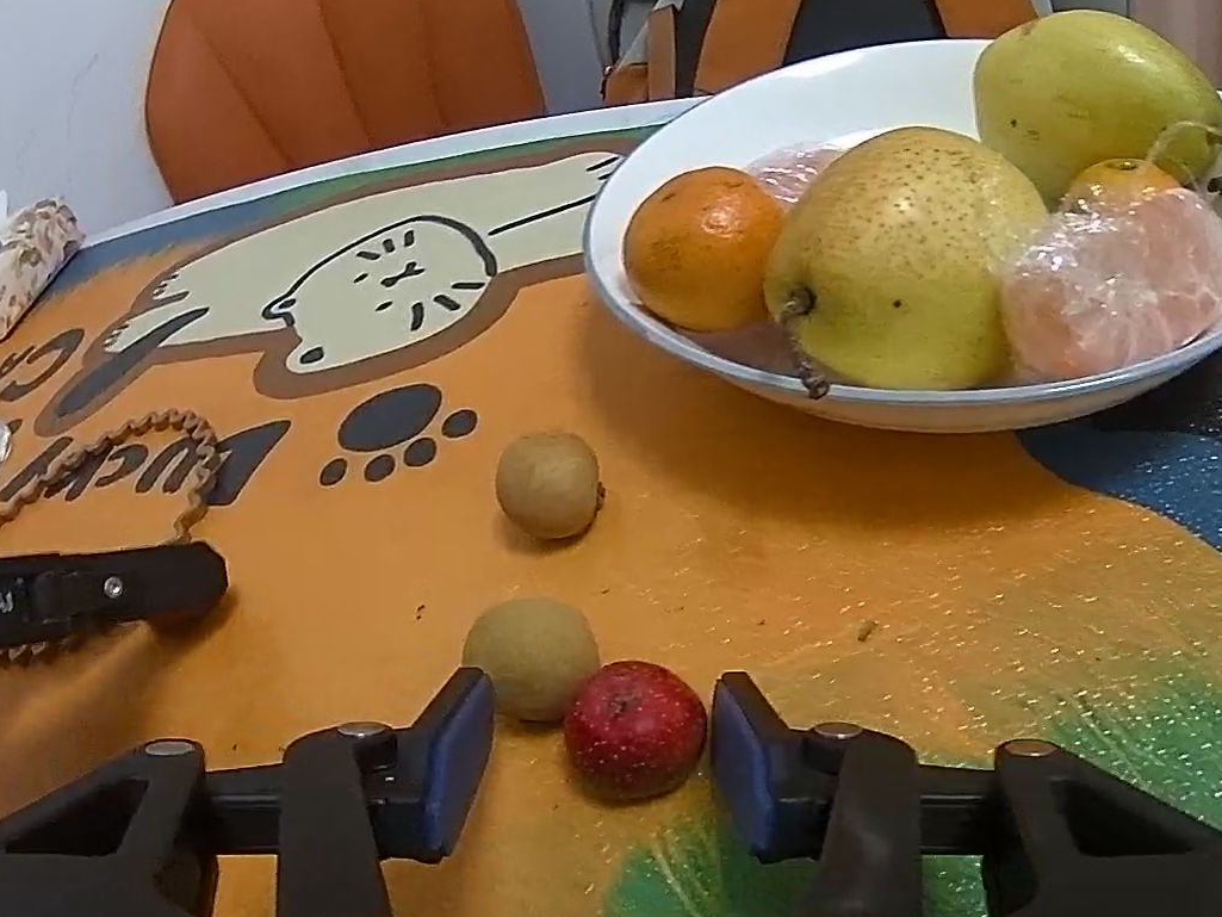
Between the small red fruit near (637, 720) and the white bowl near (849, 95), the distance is 238 millimetres.
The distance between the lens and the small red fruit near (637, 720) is 152 millimetres.
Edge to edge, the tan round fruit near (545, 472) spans 26 millimetres.
